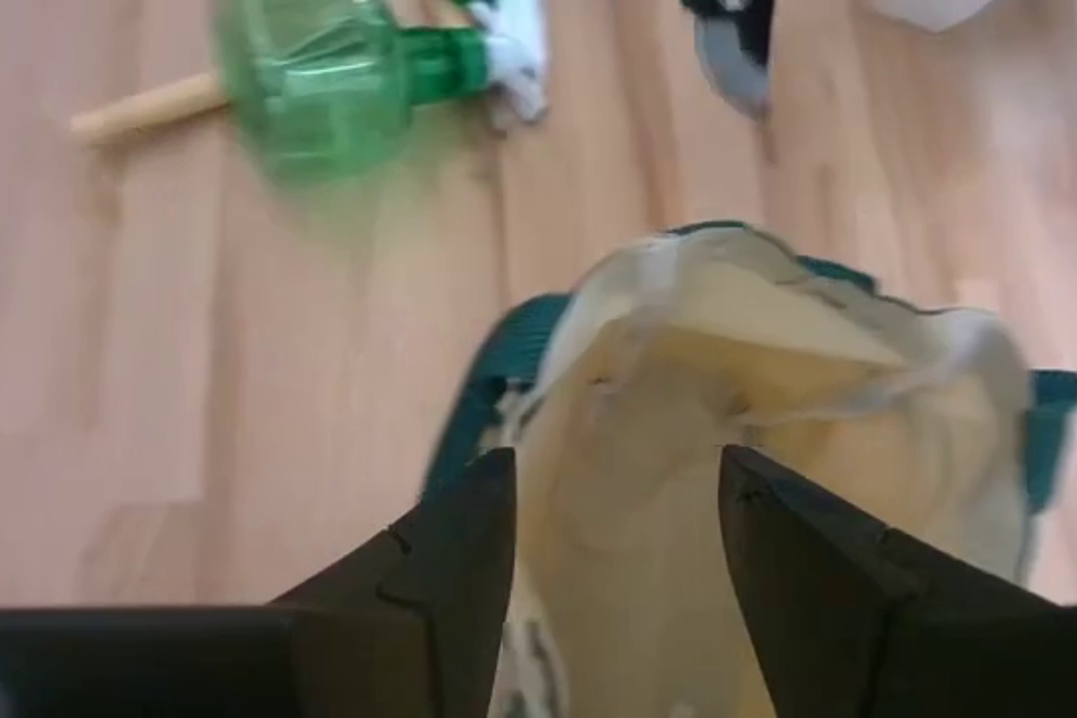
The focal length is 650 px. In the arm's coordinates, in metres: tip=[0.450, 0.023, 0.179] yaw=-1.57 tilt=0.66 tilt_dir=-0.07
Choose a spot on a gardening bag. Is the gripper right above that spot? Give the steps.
Gardening bag: at (621, 399)
Going straight down, the gripper lands at: (564, 527)
Offset right in the picture ≈ 0.026 m
Offset up in the picture ≈ 0.056 m
Picture right, in the arm's axes = (cos(yaw), sin(yaw)) = (cos(-1.57), sin(-1.57)) = (0.001, -1.000)
Picture up, in the arm's axes = (-sin(yaw), cos(yaw)) = (1.000, 0.001)
Move = offset right · picture right + offset up · picture up = 0.026 · (0.001, -1.000) + 0.056 · (1.000, 0.001) = (0.056, -0.026) m
Target = tip + move = (0.450, 0.023) + (0.056, -0.026) = (0.506, -0.003) m
Distance to move = √(0.056² + (-0.026)²) = 0.062 m
Lined up (within 0.02 m)? 0.062 ≥ 0.02, so no
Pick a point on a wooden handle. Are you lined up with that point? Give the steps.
Wooden handle: at (156, 108)
Going straight down, the gripper lands at: (564, 527)
Offset right in the picture ≈ -0.197 m
Offset up in the picture ≈ 0.192 m
Picture right, in the arm's axes = (cos(yaw), sin(yaw)) = (cos(-1.57), sin(-1.57)) = (0.001, -1.000)
Picture up, in the arm's axes = (-sin(yaw), cos(yaw)) = (1.000, 0.001)
Move = offset right · picture right + offset up · picture up = -0.197 · (0.001, -1.000) + 0.192 · (1.000, 0.001) = (0.192, 0.197) m
Target = tip + move = (0.450, 0.023) + (0.192, 0.197) = (0.642, 0.220) m
Distance to move = √(0.192² + 0.197²) = 0.275 m
Lined up (within 0.02 m)? 0.275 ≥ 0.02, so no
